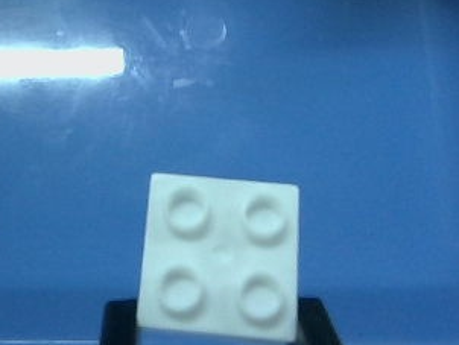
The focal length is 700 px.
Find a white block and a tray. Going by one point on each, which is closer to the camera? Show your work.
White block: at (221, 237), depth ≈ 14.5 cm
Tray: at (392, 63), depth ≈ 27.0 cm
Depths: 14.5 < 27.0
Closer: white block
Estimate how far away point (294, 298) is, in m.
0.140
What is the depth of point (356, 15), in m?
0.277
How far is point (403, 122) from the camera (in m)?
0.262
